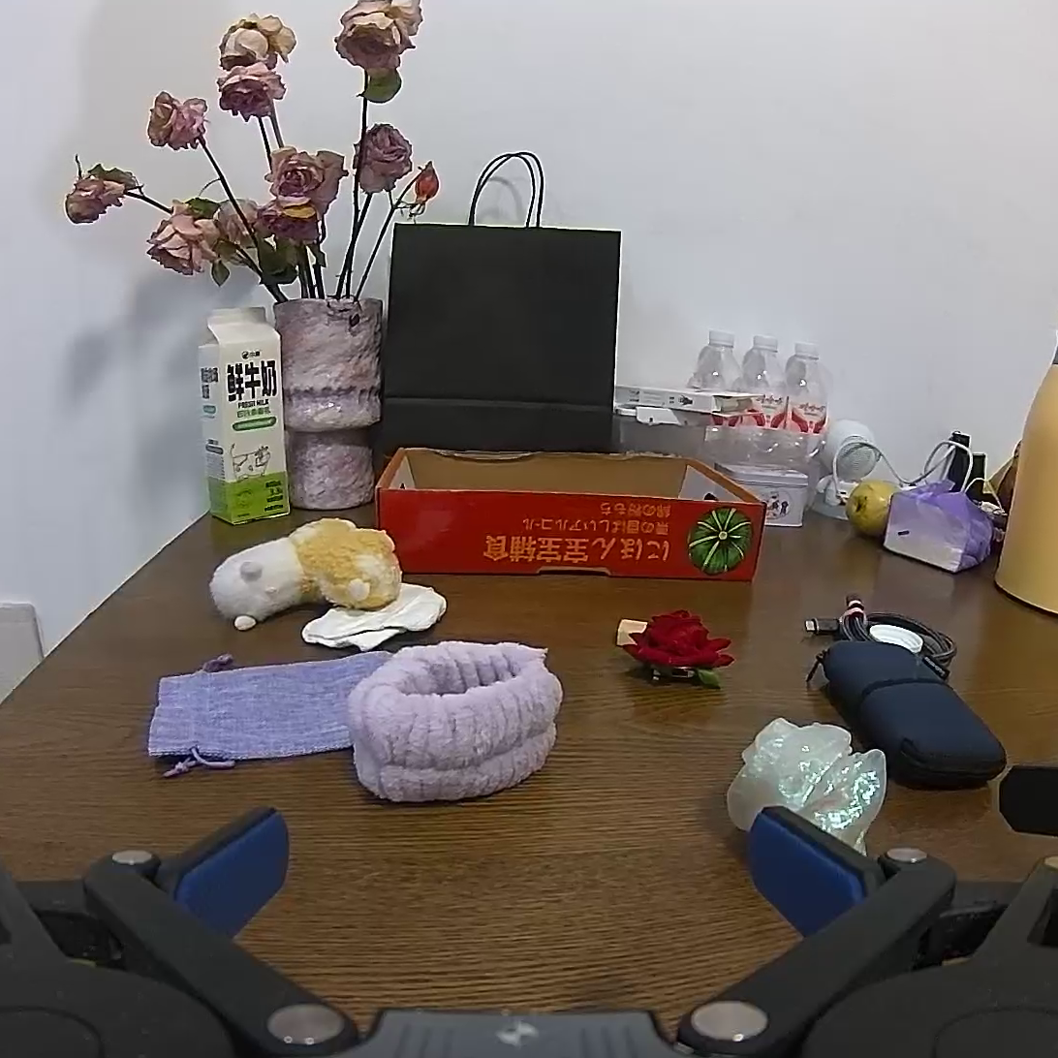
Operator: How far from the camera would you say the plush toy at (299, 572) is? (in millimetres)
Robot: The camera is 487 millimetres from the plush toy at (299, 572).
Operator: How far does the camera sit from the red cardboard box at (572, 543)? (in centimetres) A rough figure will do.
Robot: About 58 centimetres from the camera.
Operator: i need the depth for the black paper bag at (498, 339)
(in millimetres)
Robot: It's roughly 738 millimetres from the lens.
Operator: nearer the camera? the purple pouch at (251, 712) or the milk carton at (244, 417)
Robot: That would be the purple pouch.
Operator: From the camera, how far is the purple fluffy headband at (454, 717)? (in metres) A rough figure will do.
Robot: It's 0.28 metres away.
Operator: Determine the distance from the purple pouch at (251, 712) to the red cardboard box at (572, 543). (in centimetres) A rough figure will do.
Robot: About 31 centimetres, straight-line.
